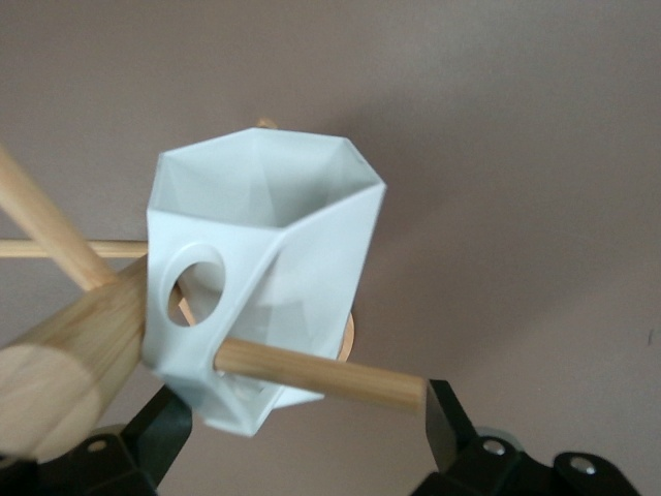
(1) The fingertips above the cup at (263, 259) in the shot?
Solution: No.
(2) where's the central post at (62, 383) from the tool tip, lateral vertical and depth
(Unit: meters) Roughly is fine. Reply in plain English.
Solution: The fingertips need to go 0.04 metres left, 0.04 metres up and 0.08 metres back.
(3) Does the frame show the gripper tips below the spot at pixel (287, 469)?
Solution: No.
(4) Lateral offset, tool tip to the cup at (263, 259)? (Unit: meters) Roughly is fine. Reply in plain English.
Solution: Estimate: 0.01 metres left.
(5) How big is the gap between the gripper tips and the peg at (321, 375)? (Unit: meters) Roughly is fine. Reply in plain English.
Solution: 0.07 metres.
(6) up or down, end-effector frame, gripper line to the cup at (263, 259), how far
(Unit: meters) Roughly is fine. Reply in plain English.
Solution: Shift 0.06 metres up to line up.
